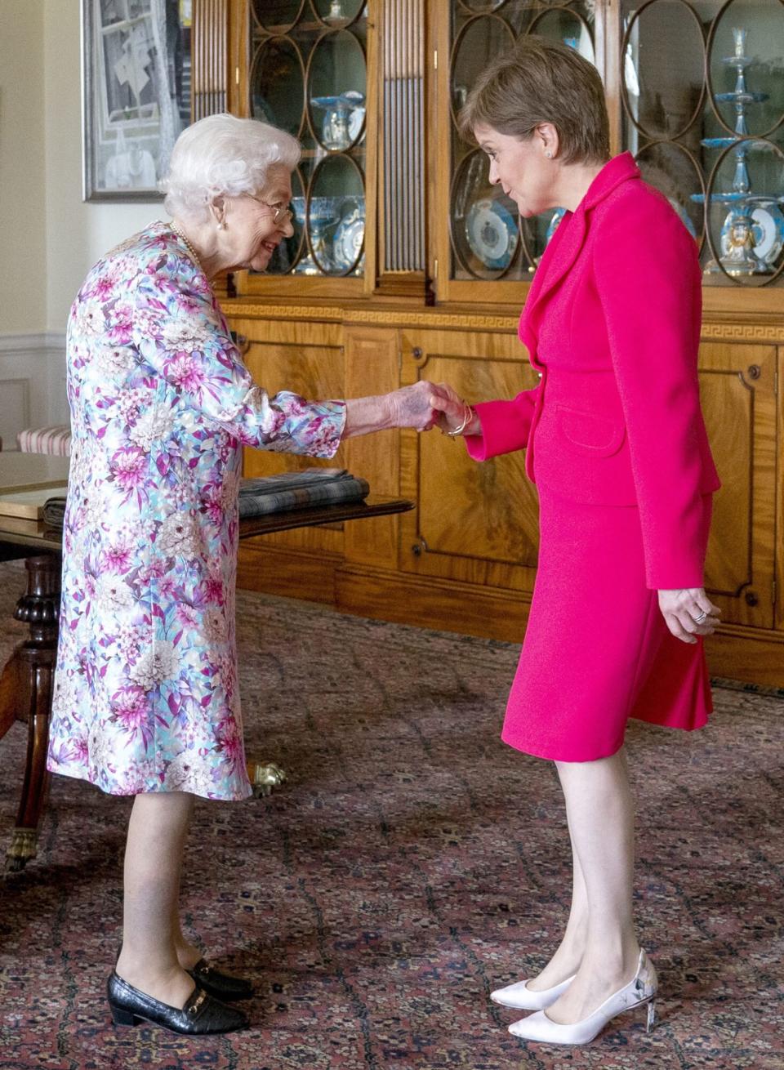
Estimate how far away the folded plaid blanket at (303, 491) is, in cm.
318.5
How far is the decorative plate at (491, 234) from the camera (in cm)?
475.4
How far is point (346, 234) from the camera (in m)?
5.25
